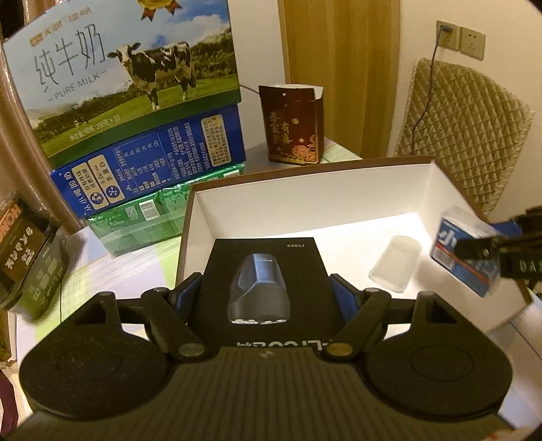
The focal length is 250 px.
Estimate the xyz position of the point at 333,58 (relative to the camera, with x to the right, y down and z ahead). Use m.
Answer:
(0.171, -0.396, 0.529)

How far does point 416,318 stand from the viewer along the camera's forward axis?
0.07 meters

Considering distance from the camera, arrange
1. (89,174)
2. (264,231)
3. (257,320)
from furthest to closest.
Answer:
1. (264,231)
2. (89,174)
3. (257,320)

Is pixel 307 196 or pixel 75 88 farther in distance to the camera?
pixel 307 196

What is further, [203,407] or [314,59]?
[314,59]

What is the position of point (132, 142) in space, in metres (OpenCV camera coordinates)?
(-0.166, -0.091, 0.273)

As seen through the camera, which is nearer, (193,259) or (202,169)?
(193,259)

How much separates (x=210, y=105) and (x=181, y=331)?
0.895 ft

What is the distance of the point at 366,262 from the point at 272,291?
25.2 cm

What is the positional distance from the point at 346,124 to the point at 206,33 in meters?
0.58

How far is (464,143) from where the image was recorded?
56.6 centimetres

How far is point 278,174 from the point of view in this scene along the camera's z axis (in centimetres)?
30.2

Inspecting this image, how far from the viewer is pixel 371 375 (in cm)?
4.8

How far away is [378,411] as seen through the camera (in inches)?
1.45

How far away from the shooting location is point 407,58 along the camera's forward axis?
64.1 centimetres

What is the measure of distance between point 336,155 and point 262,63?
298 mm

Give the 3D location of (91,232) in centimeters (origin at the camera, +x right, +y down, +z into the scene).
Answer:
(-35.5, 3.4, 42.4)

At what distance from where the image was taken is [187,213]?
26.9 centimetres

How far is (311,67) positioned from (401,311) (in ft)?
1.92

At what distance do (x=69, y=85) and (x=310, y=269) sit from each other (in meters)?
0.30

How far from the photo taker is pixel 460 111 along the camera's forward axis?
535 mm

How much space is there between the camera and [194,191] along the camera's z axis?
0.30 metres

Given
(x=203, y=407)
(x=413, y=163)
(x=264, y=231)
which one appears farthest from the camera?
(x=264, y=231)
